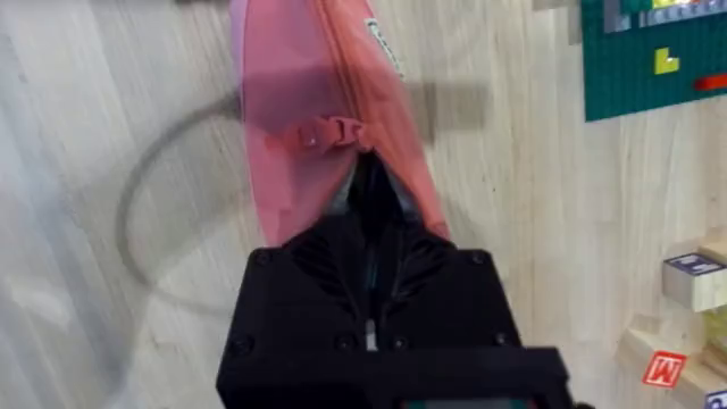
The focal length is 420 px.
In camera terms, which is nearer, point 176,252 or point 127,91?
point 127,91

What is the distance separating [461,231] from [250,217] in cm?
14.6

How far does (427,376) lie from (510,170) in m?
0.22

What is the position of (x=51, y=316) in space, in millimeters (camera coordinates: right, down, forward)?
(-207, 77, 272)

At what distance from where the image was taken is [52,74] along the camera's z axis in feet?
0.78

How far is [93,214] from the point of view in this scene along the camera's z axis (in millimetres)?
260

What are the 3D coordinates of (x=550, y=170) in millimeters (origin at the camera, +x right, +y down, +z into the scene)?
(129, -20, 295)

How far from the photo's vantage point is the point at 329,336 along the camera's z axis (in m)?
0.13

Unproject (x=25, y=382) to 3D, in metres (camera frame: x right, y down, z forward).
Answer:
(-0.231, 0.124, 0.280)

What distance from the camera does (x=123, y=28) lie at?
0.24m

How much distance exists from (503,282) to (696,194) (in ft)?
0.53

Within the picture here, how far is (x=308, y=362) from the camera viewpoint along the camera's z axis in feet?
0.36

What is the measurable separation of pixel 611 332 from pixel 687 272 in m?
0.07

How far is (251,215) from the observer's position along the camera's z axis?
0.895 ft

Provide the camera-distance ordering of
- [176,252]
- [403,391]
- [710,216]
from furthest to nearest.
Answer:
[710,216]
[176,252]
[403,391]

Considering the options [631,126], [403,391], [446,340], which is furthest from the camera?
[631,126]

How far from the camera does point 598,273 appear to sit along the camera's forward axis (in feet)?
1.05

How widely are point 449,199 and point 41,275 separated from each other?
0.27 meters

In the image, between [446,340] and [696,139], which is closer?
[446,340]

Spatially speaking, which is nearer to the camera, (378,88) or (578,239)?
(378,88)

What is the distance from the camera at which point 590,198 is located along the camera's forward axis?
0.30 metres

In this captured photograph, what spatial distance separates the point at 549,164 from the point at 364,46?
0.570 ft

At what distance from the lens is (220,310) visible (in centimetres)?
28.6
